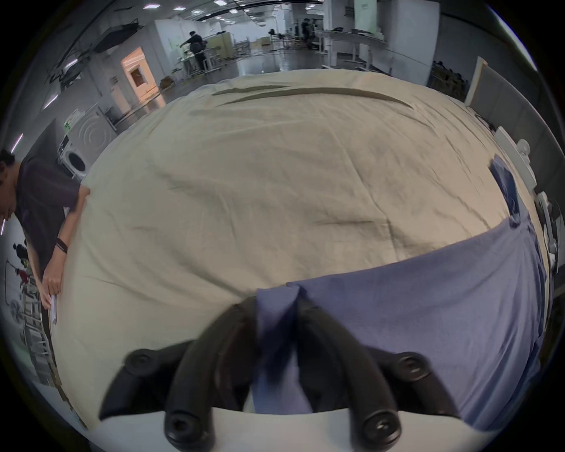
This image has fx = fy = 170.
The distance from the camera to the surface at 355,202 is 129 mm.
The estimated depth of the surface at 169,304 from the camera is 104 mm.
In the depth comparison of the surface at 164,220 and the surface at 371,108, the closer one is the surface at 164,220.
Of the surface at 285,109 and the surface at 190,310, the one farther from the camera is the surface at 285,109.
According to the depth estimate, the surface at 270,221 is 128 mm from the camera.
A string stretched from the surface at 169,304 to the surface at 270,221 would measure 108 mm.
